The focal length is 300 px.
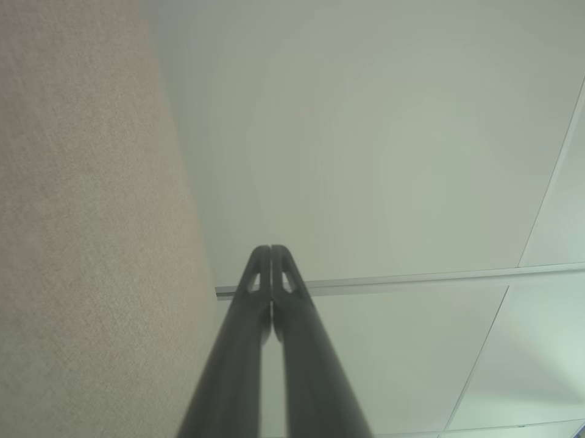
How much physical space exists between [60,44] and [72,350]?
0.626 ft

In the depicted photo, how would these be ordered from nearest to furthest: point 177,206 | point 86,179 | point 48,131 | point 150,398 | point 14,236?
point 14,236 < point 48,131 < point 86,179 < point 150,398 < point 177,206

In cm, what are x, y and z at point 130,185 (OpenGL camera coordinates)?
(-13.9, 2.8, -24.9)

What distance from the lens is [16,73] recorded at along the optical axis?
139 millimetres

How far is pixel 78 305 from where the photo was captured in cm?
18.2

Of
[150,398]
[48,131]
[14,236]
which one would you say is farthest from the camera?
[150,398]

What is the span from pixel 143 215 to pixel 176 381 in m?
0.192

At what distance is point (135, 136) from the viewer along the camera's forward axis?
260 millimetres

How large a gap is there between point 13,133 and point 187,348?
0.301 meters

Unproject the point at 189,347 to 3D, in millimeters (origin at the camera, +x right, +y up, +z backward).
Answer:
(-128, -160, -370)

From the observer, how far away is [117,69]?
23.4cm

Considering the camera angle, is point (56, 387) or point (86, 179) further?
point (86, 179)

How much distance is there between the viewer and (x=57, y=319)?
16.6 cm

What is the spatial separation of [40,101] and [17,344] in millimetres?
131

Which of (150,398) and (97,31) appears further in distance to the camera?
(150,398)

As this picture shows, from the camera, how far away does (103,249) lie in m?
0.208

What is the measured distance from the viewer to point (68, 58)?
176 millimetres

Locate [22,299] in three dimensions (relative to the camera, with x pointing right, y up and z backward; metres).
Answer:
(-0.139, -0.042, -0.144)

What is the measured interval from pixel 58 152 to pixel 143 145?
110mm

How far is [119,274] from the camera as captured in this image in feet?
0.738

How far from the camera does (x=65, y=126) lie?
0.567 feet

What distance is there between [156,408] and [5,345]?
188mm

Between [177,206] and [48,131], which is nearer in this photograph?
[48,131]
